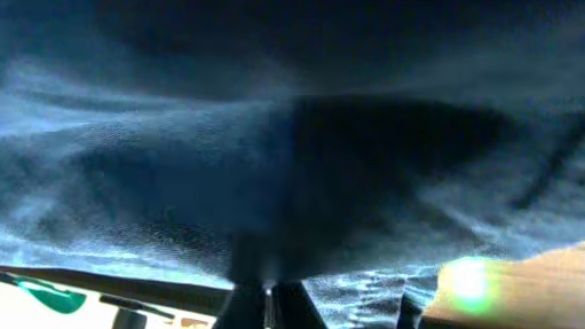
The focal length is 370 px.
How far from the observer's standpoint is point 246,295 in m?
0.075

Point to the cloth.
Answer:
(189, 166)

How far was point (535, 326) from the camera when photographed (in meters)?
0.157

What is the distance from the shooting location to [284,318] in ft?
0.223

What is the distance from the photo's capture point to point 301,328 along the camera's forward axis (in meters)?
0.064

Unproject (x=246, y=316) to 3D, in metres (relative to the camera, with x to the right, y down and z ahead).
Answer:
(-0.008, 0.027, 0.067)

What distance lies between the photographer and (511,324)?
16.3cm

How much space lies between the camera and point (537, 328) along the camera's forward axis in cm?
15.9

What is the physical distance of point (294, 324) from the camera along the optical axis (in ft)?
0.215

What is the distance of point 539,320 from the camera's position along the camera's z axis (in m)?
0.149
